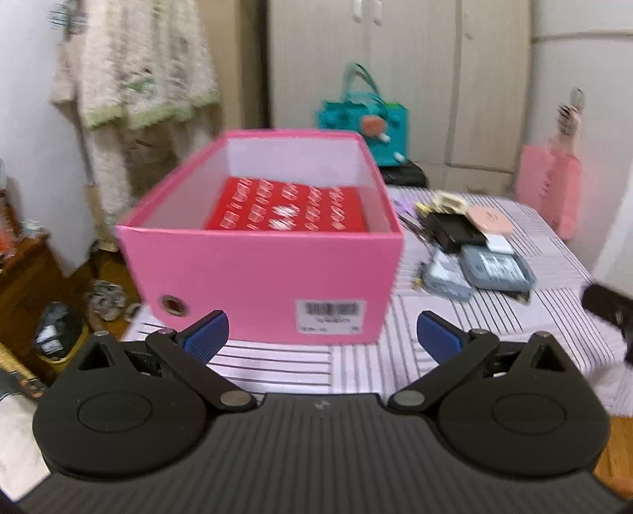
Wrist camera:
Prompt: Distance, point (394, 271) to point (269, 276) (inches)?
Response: Around 3 inches.

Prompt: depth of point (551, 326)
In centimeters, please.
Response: Around 24 centimeters.

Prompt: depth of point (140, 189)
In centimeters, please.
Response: Around 137 centimeters.

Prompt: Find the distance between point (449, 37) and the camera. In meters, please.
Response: Around 0.84 meters.

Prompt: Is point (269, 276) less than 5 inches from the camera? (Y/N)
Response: N.

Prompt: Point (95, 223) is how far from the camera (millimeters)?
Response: Around 1178 millimeters.

